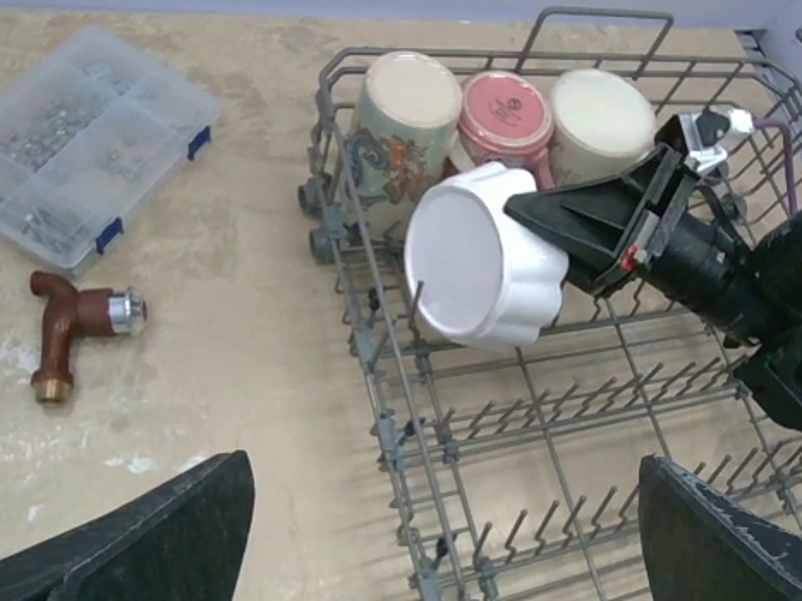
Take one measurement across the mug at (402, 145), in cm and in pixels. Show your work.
Real size ≈ 7.5 cm
Opposite edges: (350, 129), (445, 159)
Size in pixels = √((445 − 350)² + (159 − 129)²) = 100 px
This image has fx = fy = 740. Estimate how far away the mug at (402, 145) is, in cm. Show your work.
Depth = focal length × real size ÷ size in pixels = 740 × 7.5 ÷ 100 = 55.5 cm
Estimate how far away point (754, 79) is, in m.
0.983
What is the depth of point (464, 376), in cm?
66.3
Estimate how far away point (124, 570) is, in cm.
9.3
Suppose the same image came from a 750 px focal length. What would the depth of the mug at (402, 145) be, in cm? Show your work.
Depth = focal length × real size ÷ size in pixels = 750 × 7.5 ÷ 100 = 56.2 cm
